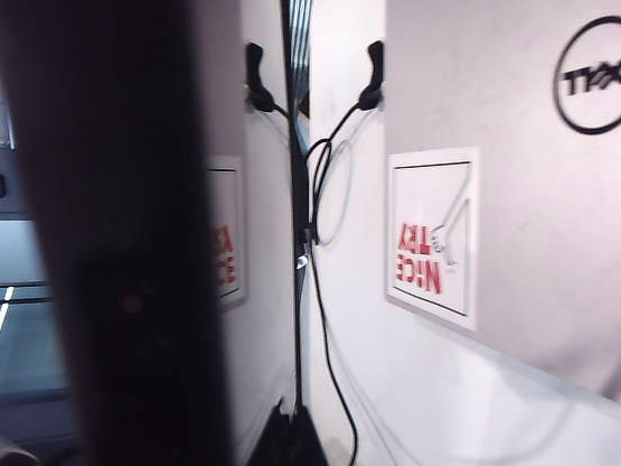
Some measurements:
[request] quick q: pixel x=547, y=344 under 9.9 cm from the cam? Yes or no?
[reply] No.
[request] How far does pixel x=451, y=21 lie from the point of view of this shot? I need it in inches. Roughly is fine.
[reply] About 10 in.
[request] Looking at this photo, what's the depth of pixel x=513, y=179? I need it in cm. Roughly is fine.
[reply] About 22 cm.
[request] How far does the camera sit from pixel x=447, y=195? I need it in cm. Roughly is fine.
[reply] About 27 cm.
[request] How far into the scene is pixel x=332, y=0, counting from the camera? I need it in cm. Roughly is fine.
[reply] About 46 cm.
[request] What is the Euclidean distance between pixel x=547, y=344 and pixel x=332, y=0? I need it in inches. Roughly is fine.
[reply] About 15 in.
